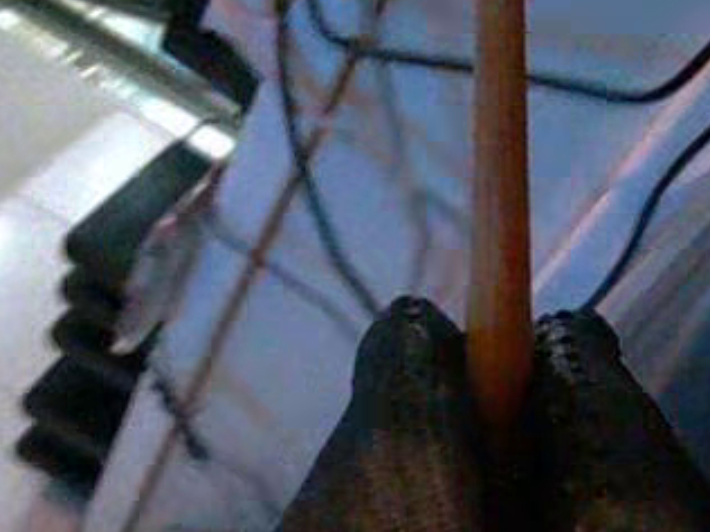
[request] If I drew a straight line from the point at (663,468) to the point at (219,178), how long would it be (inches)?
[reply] 20.5 inches
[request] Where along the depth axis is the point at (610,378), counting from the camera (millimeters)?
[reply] 79 millimeters
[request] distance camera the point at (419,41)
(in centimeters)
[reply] 46.2 centimeters
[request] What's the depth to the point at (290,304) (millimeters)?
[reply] 607 millimeters
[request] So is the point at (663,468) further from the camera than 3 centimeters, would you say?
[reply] yep
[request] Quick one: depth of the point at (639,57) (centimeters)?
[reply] 42.7 centimeters
